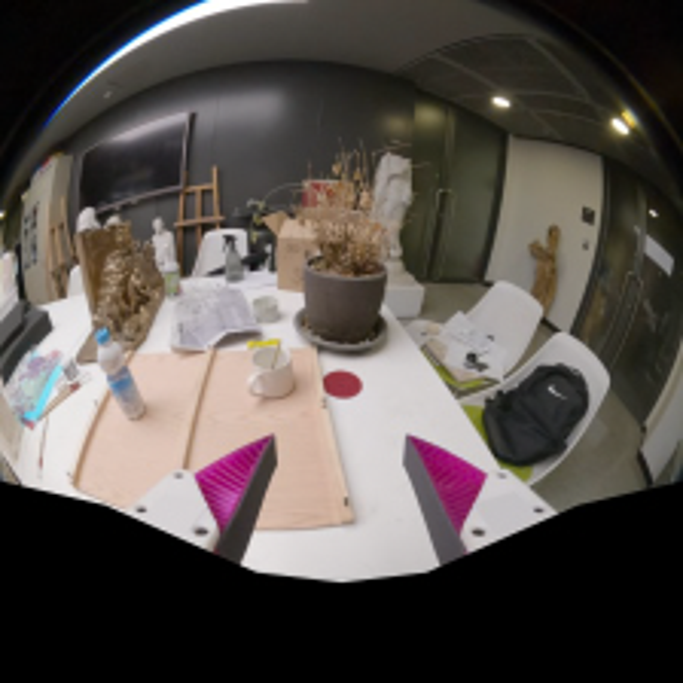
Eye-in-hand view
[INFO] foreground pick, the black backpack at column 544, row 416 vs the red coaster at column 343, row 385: red coaster
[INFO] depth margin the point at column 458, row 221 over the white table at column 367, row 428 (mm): 2631
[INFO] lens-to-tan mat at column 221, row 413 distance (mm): 489
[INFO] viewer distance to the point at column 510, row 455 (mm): 717
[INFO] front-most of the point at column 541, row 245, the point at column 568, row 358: point at column 568, row 358
